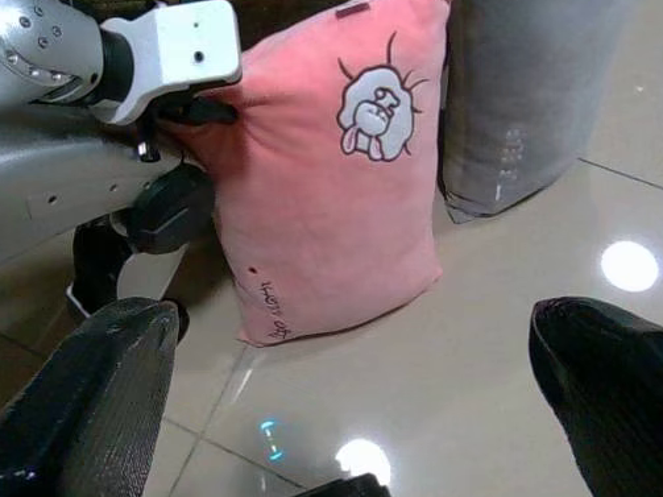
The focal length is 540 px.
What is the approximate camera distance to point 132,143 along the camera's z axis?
395 millimetres

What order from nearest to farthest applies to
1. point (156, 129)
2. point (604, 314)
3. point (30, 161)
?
1. point (604, 314)
2. point (30, 161)
3. point (156, 129)

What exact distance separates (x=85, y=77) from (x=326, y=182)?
228mm

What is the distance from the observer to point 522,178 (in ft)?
2.26

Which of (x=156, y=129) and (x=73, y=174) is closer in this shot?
(x=73, y=174)

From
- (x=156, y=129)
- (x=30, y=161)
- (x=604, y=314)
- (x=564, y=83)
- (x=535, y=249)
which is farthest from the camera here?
(x=535, y=249)

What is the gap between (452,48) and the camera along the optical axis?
55.1 centimetres

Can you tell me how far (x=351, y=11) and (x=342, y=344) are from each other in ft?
1.28

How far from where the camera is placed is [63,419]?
2.41 inches

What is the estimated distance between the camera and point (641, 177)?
0.77 metres

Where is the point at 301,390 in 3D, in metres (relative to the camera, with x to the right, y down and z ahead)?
(-0.038, 0.174, 0.650)

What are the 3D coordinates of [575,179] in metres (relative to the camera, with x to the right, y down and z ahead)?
(0.337, -0.094, 0.764)

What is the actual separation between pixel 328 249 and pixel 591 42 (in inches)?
12.83

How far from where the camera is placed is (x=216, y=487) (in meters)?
0.61

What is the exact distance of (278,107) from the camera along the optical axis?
435 mm

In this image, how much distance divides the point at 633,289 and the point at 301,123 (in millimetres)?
507

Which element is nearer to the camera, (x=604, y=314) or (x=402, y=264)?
(x=604, y=314)

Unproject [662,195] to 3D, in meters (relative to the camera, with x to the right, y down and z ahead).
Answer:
(0.453, -0.071, 0.758)

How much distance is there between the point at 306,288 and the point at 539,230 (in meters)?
0.35

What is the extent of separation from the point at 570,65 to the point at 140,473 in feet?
1.90

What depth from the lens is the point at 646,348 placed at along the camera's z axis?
0.07 metres

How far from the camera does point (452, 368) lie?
65.8 centimetres

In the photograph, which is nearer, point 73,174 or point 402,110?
point 73,174
